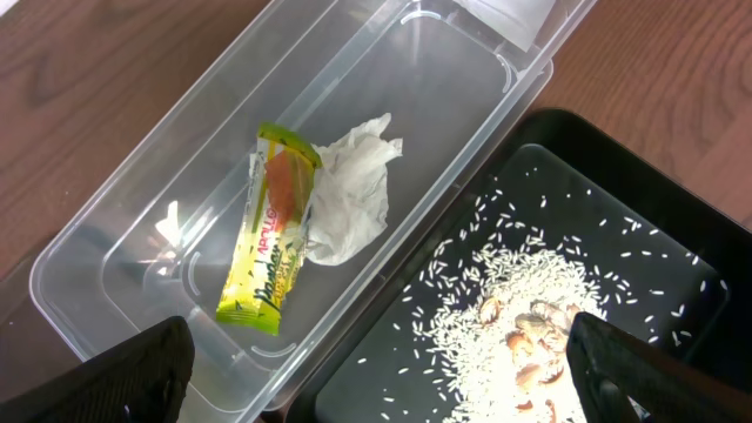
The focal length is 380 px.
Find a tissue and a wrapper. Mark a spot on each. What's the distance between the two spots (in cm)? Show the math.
Tissue: pixel (351, 193), depth ≈ 25.5 cm
Wrapper: pixel (276, 246), depth ≈ 23.9 cm
Offset across the image ≈ 5.7 cm
Depth offset = 25.5 − 23.9 = 1.6 cm
Straight-line distance = √(offset across the image² + depth offset²) = √(5.7² + 1.6²) = 5.9 cm
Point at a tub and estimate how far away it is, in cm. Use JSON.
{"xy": [154, 223], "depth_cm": 23.7}
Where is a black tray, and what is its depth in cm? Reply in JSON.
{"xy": [658, 259], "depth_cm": 25.7}
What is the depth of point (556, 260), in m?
0.26
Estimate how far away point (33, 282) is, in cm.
18.1
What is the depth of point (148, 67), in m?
0.32
